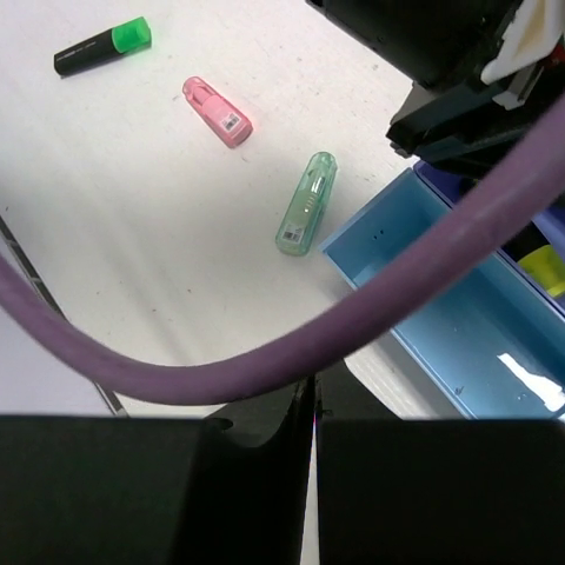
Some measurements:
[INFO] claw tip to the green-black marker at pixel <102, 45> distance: 448 mm
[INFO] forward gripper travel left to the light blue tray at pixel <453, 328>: 98 mm
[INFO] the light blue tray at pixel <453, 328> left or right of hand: right
